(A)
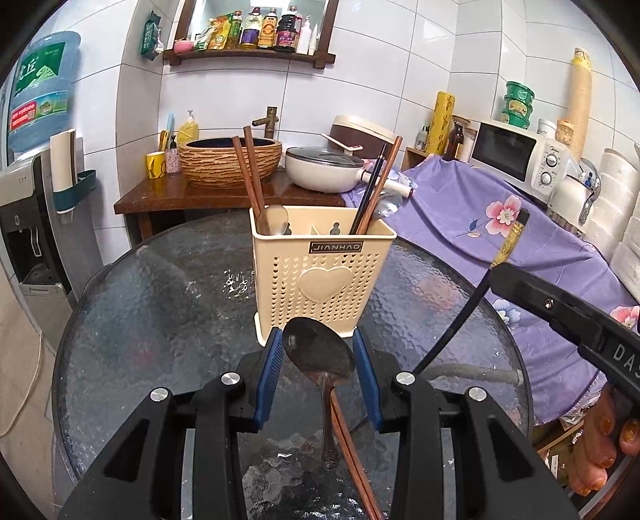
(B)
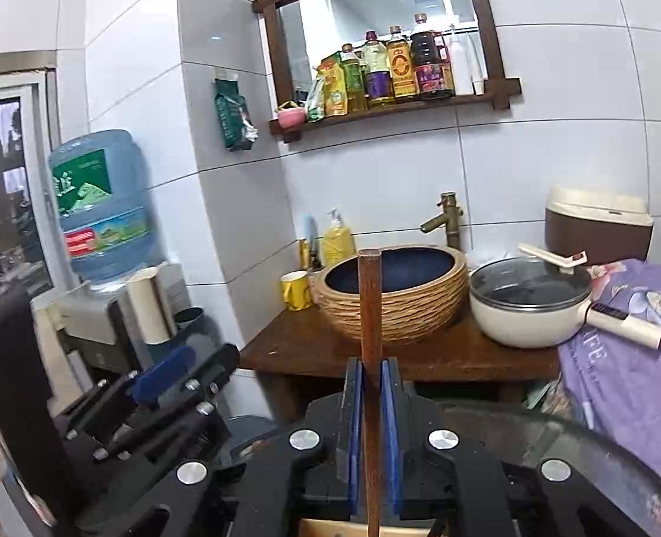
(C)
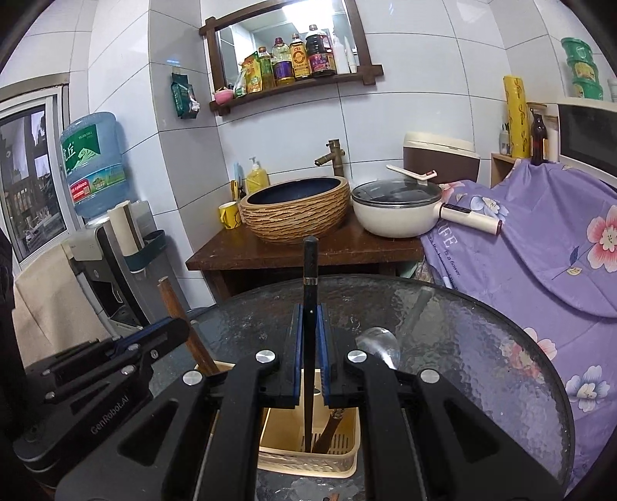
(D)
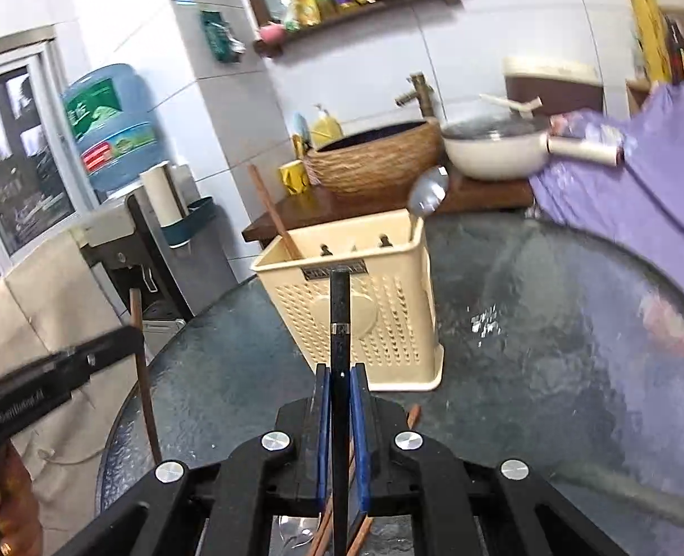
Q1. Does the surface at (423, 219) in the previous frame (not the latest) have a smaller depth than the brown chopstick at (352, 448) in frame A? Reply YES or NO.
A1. NO.

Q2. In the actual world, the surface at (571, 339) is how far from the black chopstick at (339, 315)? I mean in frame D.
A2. Around 30.2 cm.

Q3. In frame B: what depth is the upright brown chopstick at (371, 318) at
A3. Around 11.8 cm.

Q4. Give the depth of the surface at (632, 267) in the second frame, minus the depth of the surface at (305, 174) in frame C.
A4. -40.7 cm.

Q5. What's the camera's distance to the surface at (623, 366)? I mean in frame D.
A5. Around 24.0 cm.

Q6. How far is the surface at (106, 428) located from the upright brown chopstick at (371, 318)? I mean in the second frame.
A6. Around 16.7 cm.

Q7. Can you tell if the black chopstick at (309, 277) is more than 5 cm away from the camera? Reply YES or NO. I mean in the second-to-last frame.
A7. YES.

